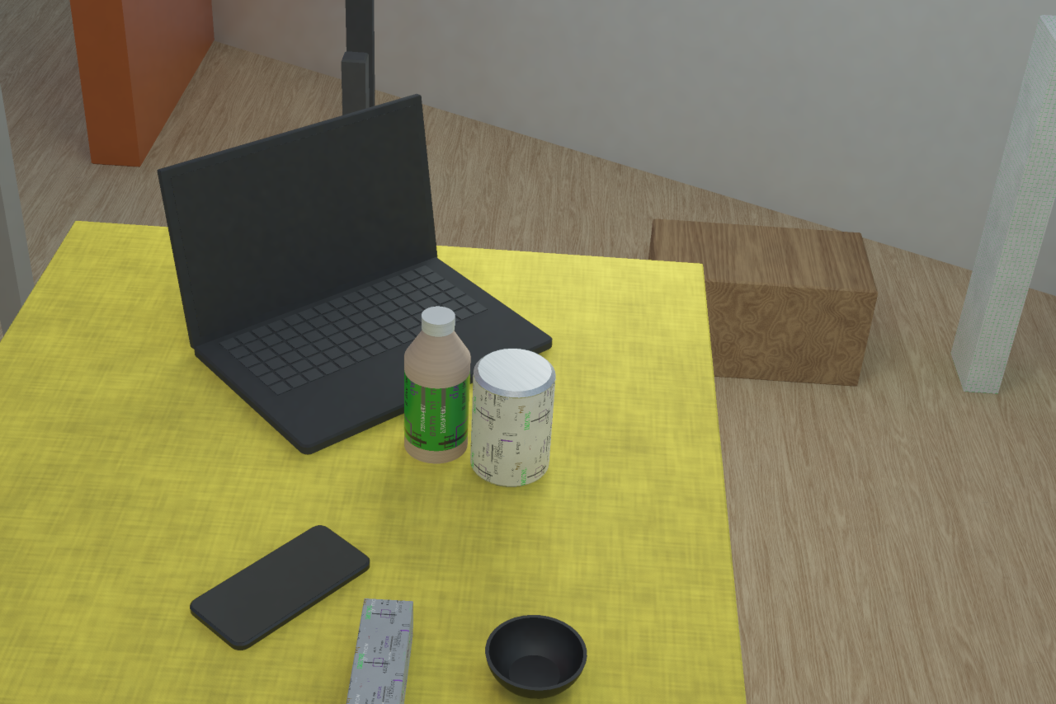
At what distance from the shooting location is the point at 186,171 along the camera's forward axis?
4.623 feet

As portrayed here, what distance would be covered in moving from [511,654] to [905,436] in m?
1.934

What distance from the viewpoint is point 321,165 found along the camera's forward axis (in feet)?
4.944

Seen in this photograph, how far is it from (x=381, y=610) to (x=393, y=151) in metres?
0.592

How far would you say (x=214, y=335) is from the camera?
148.7cm

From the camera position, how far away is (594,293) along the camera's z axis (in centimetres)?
162.3

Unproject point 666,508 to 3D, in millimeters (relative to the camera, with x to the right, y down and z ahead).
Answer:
(126, 143, 1325)

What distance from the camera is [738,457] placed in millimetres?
2845

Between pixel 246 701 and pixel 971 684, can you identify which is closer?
pixel 246 701

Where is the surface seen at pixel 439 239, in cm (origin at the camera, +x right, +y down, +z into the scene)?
(-21.3, -27.0, 347.8)

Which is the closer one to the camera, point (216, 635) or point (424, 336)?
point (216, 635)

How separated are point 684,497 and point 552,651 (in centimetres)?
24.1

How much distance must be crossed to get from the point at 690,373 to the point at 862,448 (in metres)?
1.480

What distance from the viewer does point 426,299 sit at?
1.570 m

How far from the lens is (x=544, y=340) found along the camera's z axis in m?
1.519

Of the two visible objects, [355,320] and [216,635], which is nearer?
[216,635]

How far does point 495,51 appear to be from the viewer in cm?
388.2
